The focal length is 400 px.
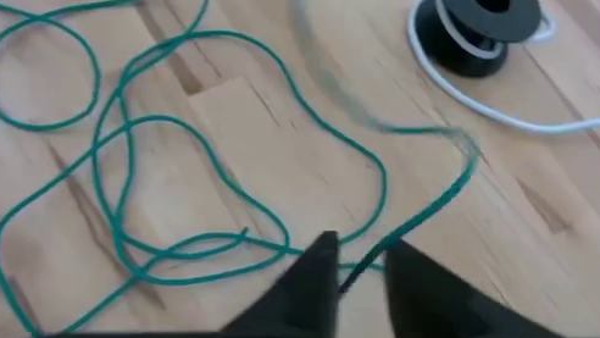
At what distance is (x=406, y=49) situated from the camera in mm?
252

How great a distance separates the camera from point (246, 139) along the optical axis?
0.701ft

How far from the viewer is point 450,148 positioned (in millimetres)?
229

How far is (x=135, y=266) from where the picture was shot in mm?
183

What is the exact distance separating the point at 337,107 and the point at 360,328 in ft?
0.394

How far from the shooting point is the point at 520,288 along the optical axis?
201mm

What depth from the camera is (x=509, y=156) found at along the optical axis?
0.763 ft

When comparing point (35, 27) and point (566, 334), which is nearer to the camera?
point (566, 334)

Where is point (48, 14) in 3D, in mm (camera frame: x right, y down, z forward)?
(-136, -84, 225)

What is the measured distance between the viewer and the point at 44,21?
224 mm

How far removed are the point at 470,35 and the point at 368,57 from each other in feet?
0.204

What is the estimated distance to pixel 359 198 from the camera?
0.686 feet

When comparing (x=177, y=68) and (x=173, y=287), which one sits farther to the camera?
(x=177, y=68)

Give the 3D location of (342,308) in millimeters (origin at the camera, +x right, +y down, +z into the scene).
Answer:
(20, 67, 186)

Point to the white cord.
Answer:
(523, 125)

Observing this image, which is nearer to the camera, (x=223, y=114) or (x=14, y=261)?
(x=14, y=261)

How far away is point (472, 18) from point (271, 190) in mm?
151

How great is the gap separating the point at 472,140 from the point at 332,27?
0.112m
